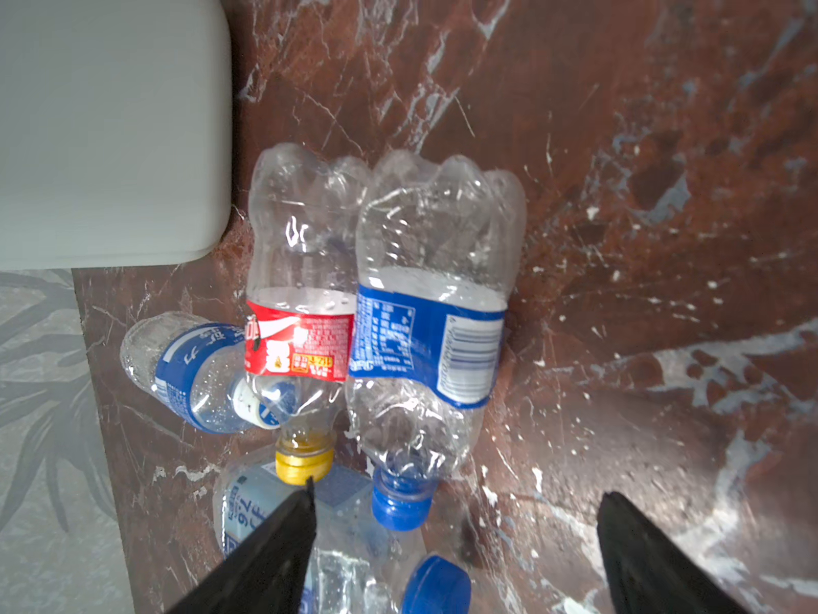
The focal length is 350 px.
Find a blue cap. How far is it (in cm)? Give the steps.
Pixel: (438, 589)
Opposite edges: (407, 584), (470, 584)
Apparent size = 470 - 407 = 63 px
Actual size ~ 2.9 cm
Distance from the camera = focal length * actual size / apparent size = 350 * 2.9 / 63 = 16.1 cm
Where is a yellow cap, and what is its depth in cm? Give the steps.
Pixel: (295, 467)
Opposite edges: (276, 469), (331, 466)
Apparent size = sqrt((331 - 276)**2 + (469 - 466)**2) = 55 px
Actual size ~ 2.8 cm
Distance from the camera = focal length * actual size / apparent size = 350 * 2.8 / 55 = 17.8 cm
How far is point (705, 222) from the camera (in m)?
0.117
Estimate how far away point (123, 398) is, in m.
0.467
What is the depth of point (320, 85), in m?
0.212
